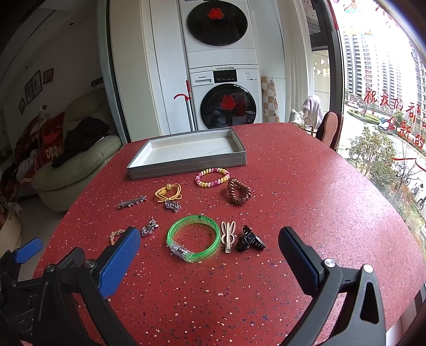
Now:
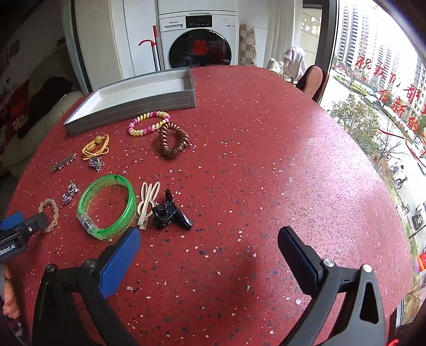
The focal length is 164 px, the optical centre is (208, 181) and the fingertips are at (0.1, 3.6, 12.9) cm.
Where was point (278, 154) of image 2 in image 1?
[311, 198]
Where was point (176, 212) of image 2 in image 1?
[255, 238]
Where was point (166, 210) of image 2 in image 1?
[248, 237]
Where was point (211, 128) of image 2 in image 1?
[262, 183]
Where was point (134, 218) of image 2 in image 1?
[220, 246]
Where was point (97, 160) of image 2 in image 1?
[175, 203]
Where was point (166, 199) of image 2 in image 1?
[245, 231]
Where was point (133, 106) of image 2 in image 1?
[195, 162]
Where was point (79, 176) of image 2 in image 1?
[155, 215]
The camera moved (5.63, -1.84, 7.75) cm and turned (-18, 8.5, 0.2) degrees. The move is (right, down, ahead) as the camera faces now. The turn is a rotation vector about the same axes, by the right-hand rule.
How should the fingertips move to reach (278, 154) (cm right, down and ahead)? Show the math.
In image 1: (311, 198)
Lens distortion: too large to triangulate
Depth ≈ 19.8 cm
Right of the camera ≈ 9.0 cm
Down from the camera ≈ -3.5 cm
From the fingertips = (right, down, depth) − fingertips = (9.0, -3.5, 19.8) − (0.1, 3.6, 12.9) = (8.9, -7.1, 6.9) cm
If I closed now, would that point be between the fingertips? no
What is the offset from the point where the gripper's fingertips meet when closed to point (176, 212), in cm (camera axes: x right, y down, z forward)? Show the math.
In image 1: (255, 238)
Lens distortion: too large to triangulate
Depth ≈ 13.7 cm
Right of the camera = (x − centre x) × depth / focal length = (176 − 208) × 13.7 / 164 = -2.7 cm
Down from the camera = (y − centre y) × depth / focal length = (212 − 181) × 13.7 / 164 = 2.6 cm
From the fingertips = (right, down, depth) − fingertips = (-2.7, 2.6, 13.7) − (0.1, 3.6, 12.9) = (-2.8, -1.0, 0.8) cm
If I closed now, would that point be between the fingertips? maybe
